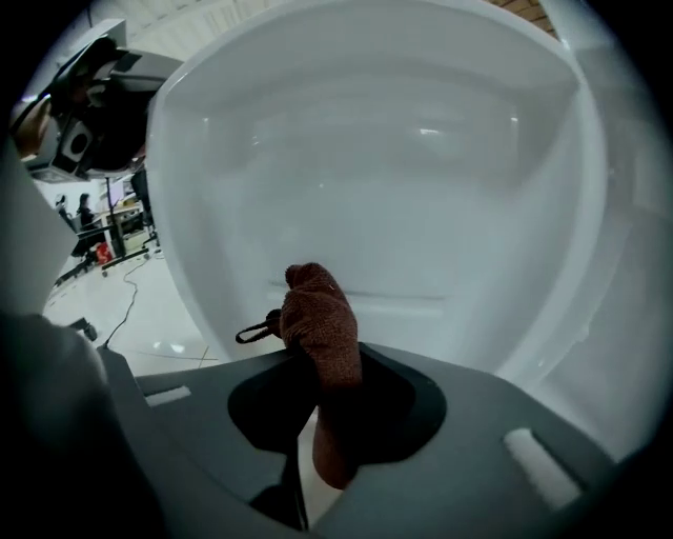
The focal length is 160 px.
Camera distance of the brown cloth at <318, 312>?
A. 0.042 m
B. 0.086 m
B.

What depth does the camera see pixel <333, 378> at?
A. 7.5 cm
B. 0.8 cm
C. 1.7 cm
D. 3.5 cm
A.

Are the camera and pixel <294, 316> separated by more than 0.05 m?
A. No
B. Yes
B.

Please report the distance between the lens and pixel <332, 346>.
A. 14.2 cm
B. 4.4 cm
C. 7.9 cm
C.

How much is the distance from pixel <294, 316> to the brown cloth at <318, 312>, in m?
0.015 m.

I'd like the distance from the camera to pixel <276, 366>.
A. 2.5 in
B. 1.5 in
A.

